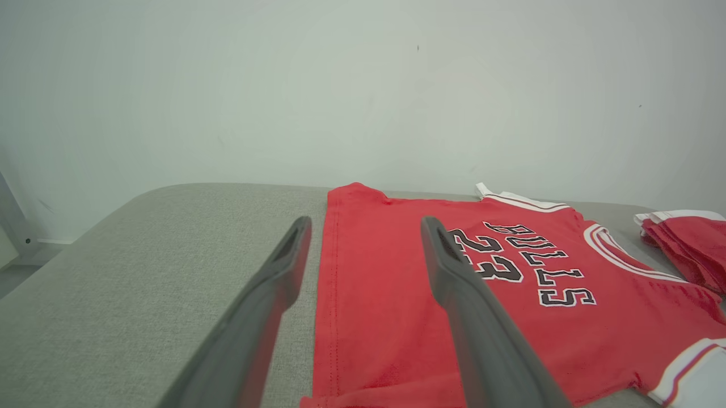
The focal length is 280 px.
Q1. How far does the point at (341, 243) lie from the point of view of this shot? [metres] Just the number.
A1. 0.315

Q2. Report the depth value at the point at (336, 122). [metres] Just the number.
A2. 0.587

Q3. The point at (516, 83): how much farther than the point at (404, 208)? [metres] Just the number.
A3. 0.169

